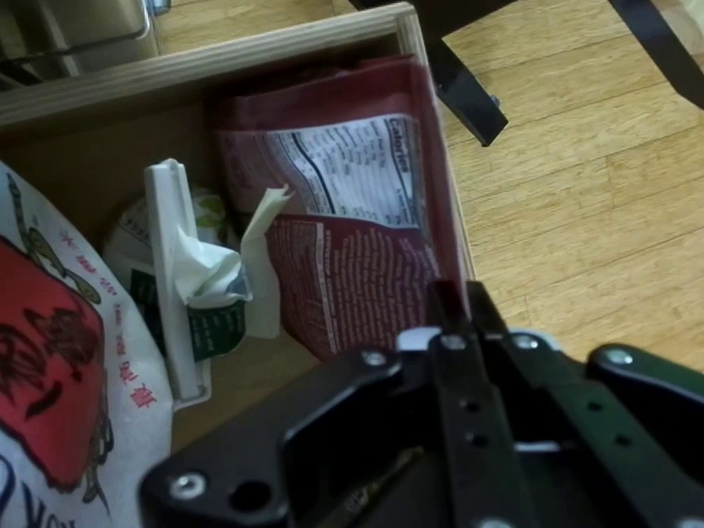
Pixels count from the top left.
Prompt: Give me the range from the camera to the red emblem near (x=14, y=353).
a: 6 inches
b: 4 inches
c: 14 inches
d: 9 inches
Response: a

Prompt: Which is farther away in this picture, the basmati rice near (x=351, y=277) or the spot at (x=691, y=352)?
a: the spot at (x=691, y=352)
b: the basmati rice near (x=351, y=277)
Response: a

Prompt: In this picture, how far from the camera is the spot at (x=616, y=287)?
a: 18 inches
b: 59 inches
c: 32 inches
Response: b

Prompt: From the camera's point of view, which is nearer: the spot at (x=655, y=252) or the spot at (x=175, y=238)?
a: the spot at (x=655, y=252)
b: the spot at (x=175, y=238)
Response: b

